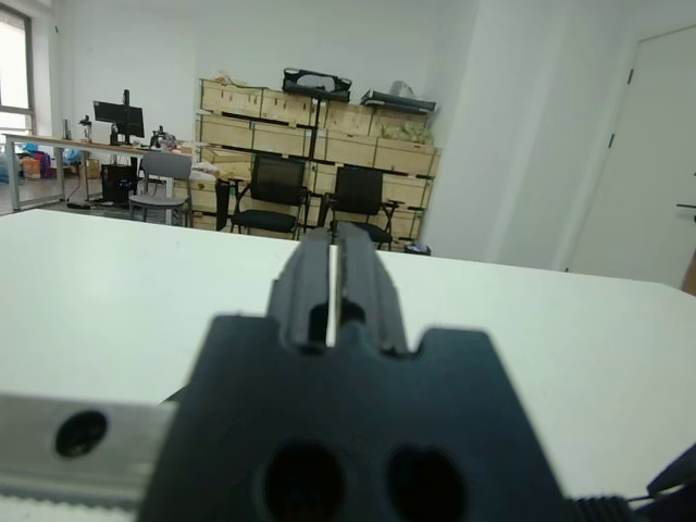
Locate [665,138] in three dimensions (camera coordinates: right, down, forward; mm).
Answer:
(1991, -746, 1837)

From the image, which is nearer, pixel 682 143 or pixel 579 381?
pixel 579 381

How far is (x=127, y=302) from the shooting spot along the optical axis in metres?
0.347

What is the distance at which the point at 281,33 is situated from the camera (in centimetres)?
279.4

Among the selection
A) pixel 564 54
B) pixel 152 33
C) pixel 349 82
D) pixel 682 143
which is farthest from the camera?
pixel 152 33

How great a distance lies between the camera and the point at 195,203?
281.1 cm

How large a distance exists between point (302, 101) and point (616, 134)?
236.0 centimetres

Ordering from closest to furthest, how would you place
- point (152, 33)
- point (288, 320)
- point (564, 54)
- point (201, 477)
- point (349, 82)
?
1. point (201, 477)
2. point (288, 320)
3. point (564, 54)
4. point (349, 82)
5. point (152, 33)

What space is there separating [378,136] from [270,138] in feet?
3.176

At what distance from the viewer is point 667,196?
1.789 metres

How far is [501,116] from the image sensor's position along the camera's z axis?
2376mm

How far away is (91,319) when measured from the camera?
30.8 cm

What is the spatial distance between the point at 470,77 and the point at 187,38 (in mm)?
2990

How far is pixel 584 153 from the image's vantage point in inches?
91.46

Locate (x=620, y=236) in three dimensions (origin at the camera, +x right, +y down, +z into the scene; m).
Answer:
(1.894, -0.176, 2.073)

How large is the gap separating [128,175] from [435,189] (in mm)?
3066

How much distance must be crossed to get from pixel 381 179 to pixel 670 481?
2.608m

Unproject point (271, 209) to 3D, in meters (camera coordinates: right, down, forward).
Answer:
(-0.535, -0.480, 2.842)

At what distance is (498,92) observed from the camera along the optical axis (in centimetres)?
232.3

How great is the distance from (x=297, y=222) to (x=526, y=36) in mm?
2126

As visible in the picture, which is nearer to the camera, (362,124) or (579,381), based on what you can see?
(579,381)

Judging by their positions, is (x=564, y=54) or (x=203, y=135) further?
(x=203, y=135)

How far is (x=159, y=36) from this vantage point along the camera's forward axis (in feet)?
11.214
